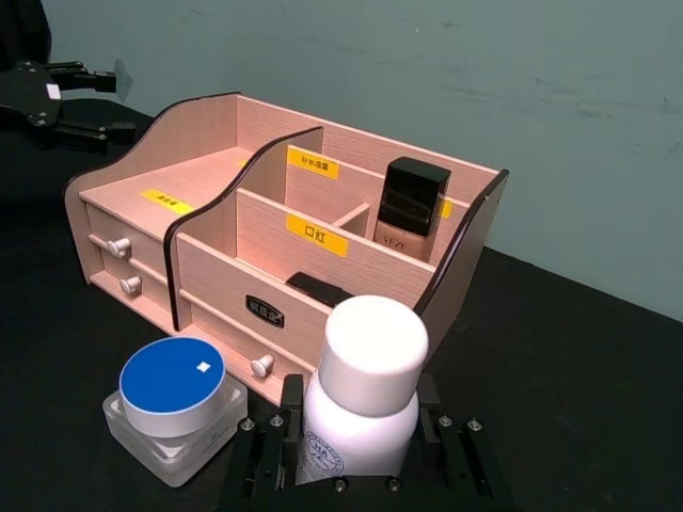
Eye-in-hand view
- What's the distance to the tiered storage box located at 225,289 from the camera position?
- about 26.8 centimetres
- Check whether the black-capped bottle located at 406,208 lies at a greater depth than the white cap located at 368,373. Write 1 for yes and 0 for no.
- 1
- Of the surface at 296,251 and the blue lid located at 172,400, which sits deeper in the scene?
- the surface at 296,251
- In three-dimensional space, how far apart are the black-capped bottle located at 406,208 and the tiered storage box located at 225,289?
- about 12.7 centimetres
